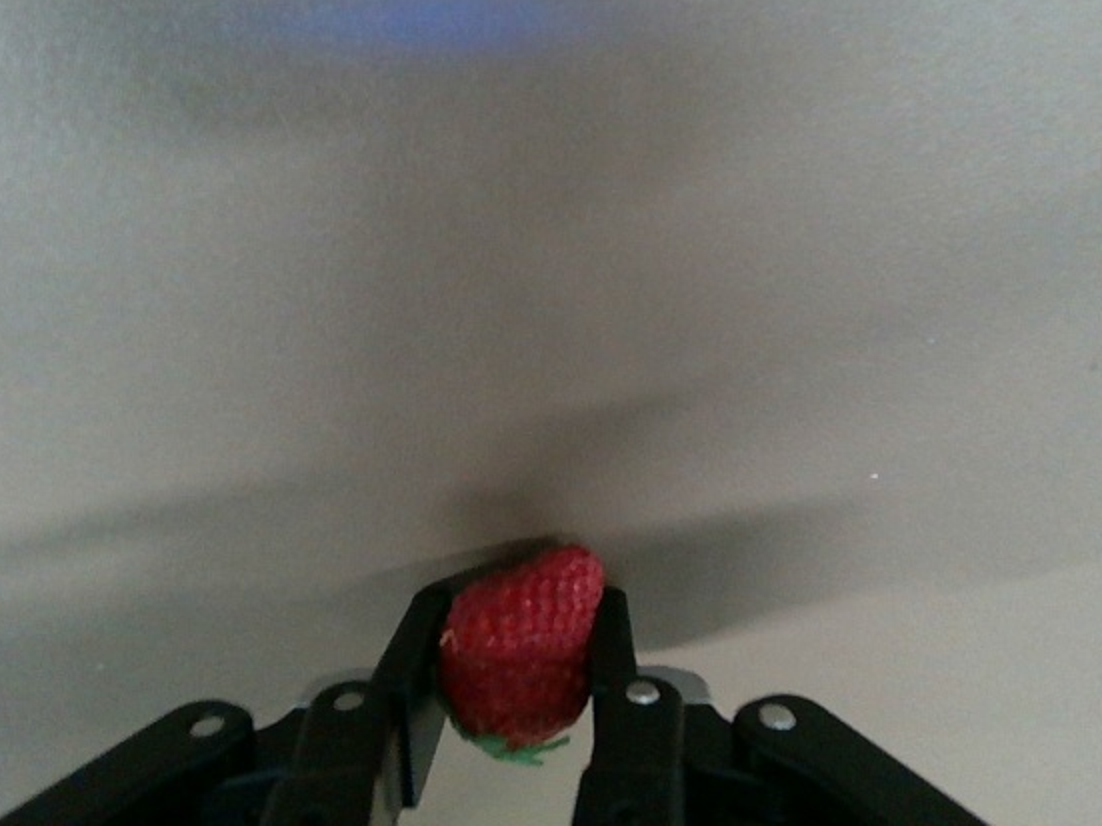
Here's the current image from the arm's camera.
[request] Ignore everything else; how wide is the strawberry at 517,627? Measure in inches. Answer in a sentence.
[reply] The width across the strawberry at 517,627 works out to 1.0 inches.
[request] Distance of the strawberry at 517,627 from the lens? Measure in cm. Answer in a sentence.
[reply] Along the camera's viewing axis, the strawberry at 517,627 is 13.4 centimetres out.
